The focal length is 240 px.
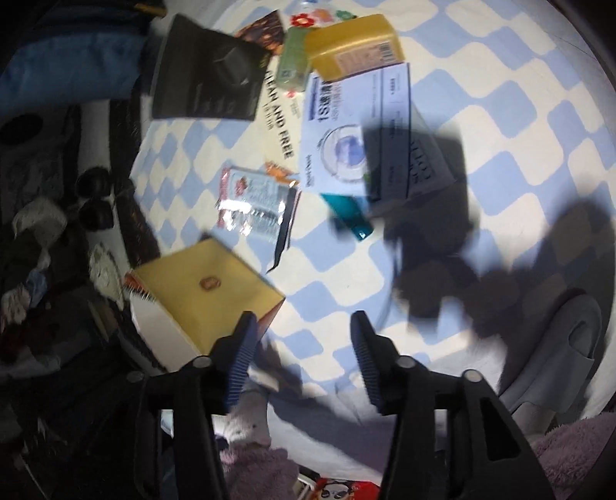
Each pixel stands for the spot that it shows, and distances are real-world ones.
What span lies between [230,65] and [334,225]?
0.646ft

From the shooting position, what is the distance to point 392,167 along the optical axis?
17.5 cm

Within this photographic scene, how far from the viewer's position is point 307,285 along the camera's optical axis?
284 mm

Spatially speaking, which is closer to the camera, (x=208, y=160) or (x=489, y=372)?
(x=489, y=372)

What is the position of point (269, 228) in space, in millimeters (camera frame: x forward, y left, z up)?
(280, 37, 35)

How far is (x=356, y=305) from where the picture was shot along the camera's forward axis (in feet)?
0.858

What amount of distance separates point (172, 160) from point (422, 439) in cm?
42.7

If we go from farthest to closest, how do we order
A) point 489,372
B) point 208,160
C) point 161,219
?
point 161,219, point 208,160, point 489,372

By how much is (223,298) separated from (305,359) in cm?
16.1

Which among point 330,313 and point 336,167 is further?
point 330,313

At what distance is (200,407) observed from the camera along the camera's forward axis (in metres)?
0.055

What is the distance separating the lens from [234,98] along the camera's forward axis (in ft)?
0.641

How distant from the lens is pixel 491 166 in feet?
0.481

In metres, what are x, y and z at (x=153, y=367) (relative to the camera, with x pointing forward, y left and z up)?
(0.829, 0.652, -0.486)

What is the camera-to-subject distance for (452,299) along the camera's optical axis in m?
0.205

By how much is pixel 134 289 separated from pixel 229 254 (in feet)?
0.452

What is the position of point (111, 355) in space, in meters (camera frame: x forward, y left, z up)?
(1.021, 1.157, -0.594)

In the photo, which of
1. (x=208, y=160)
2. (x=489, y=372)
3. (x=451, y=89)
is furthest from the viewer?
(x=208, y=160)

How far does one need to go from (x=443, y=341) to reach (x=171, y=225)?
45.2cm

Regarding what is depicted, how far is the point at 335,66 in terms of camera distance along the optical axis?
0.149 meters

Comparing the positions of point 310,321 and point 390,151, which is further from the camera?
point 310,321

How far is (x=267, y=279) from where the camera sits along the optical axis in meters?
0.312

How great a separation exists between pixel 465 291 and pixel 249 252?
10.33 inches
